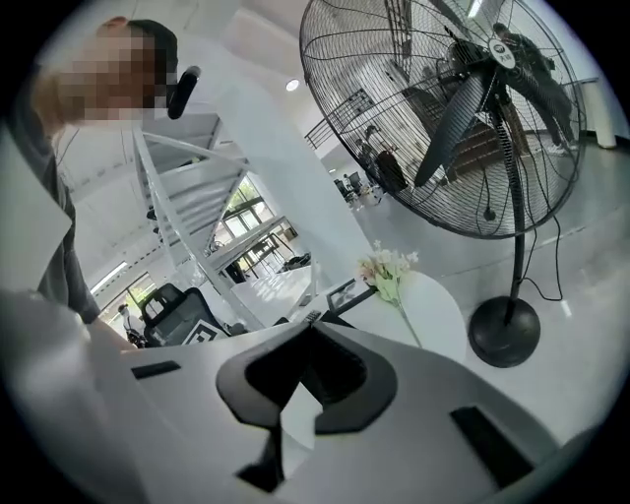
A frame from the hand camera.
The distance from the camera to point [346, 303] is 41.7 centimeters.
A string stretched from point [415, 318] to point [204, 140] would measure 152.9 centimeters.
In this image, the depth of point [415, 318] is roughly 25.3 centimeters.
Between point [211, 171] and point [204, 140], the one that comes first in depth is point [211, 171].
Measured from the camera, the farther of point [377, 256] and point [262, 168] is point [262, 168].
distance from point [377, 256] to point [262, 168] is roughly 65.1 centimeters
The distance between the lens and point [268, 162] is 62.1 centimeters.
